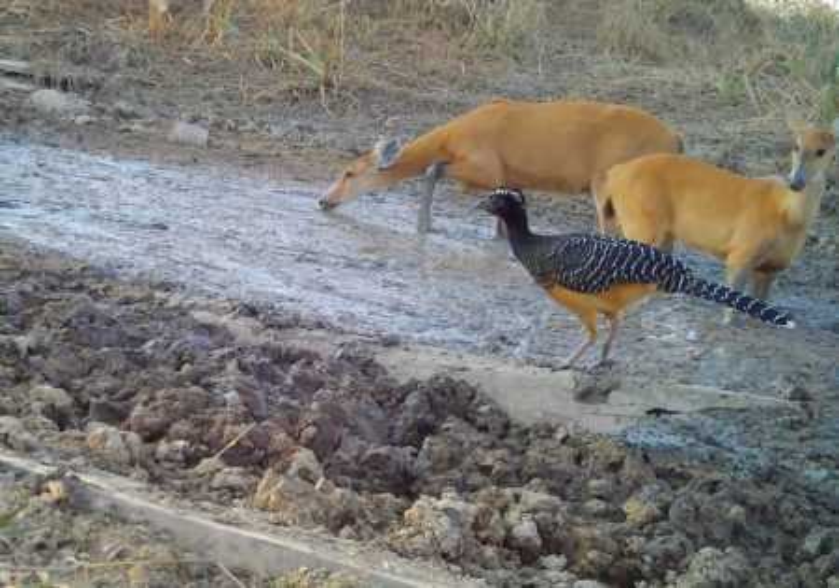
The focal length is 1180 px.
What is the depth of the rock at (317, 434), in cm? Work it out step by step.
Edges: (307, 414), (340, 441)
True span ~ 15.6 cm
Span in the image = sqrt((340 - 307)**2 + (441 - 414)**2) = 43 px
Distance = focal length * true span / span in the image = 1180 * 15.6 / 43 = 428.1 cm
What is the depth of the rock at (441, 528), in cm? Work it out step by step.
Edges: (404, 524), (470, 524)
True span ~ 20.4 cm
Span in the image = 470 - 404 = 66 px
Distance = focal length * true span / span in the image = 1180 * 20.4 / 66 = 364.7 cm
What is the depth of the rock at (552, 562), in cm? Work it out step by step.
Edges: (538, 561), (567, 563)
True span ~ 9.3 cm
Span in the image = sqrt((567 - 538)**2 + (563 - 561)**2) = 29 px
Distance = focal length * true span / span in the image = 1180 * 9.3 / 29 = 378.4 cm
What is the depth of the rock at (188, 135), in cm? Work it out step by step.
Edges: (169, 134), (209, 141)
True span ~ 36.6 cm
Span in the image = sqrt((209 - 169)**2 + (141 - 134)**2) = 41 px
Distance = focal length * true span / span in the image = 1180 * 36.6 / 41 = 1053.4 cm
